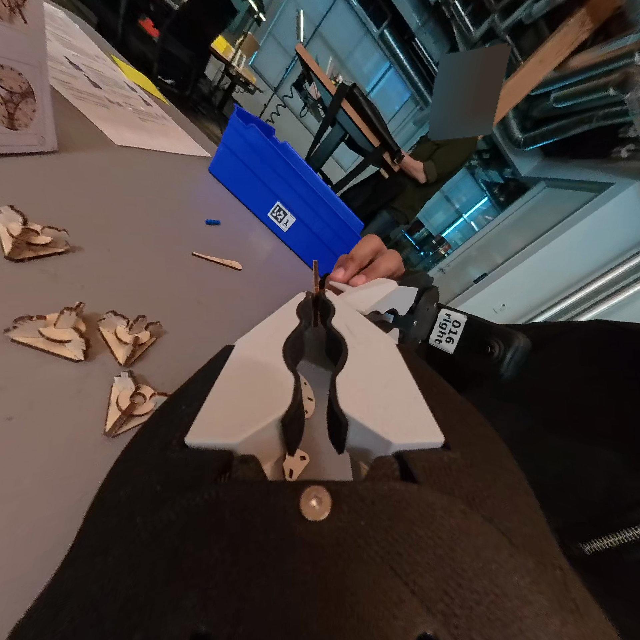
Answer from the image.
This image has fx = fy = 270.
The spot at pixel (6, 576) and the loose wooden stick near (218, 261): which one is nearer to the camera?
The spot at pixel (6, 576).
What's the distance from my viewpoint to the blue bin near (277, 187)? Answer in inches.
16.7 in.
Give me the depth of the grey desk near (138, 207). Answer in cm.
25.2 cm.
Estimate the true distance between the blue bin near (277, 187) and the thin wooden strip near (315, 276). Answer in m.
0.327 m.
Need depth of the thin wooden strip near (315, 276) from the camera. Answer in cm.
16.1 cm.
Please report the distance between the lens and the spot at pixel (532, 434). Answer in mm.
243 mm.
